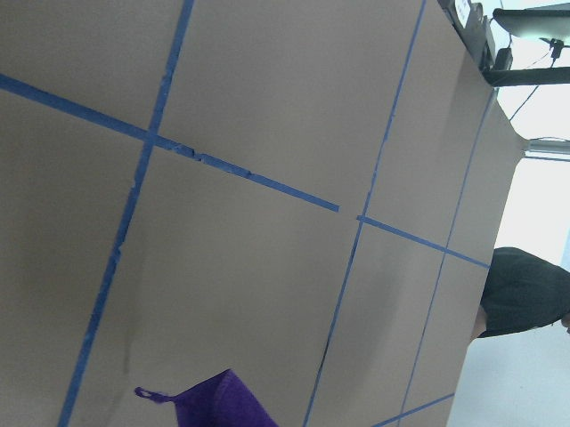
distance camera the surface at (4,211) 302 mm
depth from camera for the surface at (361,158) 641 mm
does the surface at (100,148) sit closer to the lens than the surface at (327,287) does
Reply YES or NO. YES
